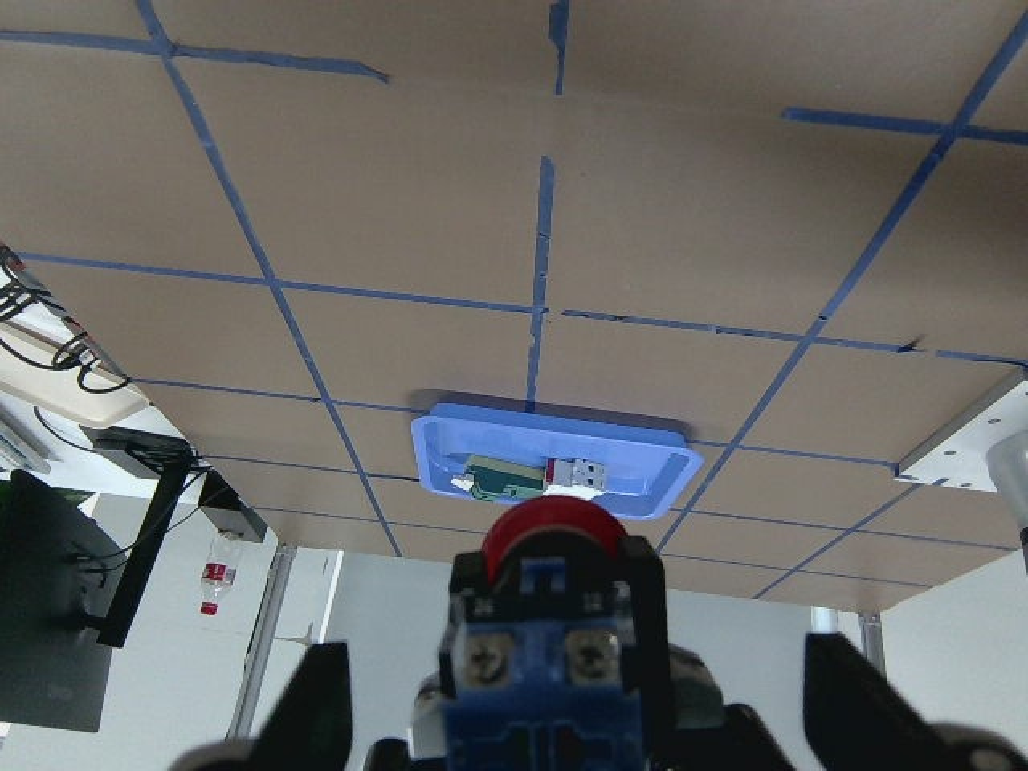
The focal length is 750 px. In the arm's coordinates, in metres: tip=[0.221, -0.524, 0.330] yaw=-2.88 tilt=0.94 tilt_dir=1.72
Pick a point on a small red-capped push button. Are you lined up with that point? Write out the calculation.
Small red-capped push button: at (550, 619)
Spot straight below the gripper: (580, 560)
Gap right in the picture: about -0.005 m
Gap up in the picture: about 0.017 m, after correcting for the viewing angle (in raw pixels, the point is below the landing spot)
Picture right, in the arm's axes = (cos(yaw), sin(yaw)) = (cos(-2.88), sin(-2.88)) = (-0.966, -0.259)
Picture up, in the arm's axes = (-sin(yaw), cos(yaw)) = (0.259, -0.966)
Move = gap right * picture right + gap up * picture up = -0.005 * (-0.966, -0.259) + 0.017 * (0.259, -0.966) = (0.009, -0.015) m
Goal = tip + move = (0.221, -0.524) + (0.009, -0.015) = (0.230, -0.539) m
Length of the move = sqrt(0.009^2 + (-0.015)^2) = 0.017 m
Lined up (within 0.02 m)? 0.017 < 0.02, so yes
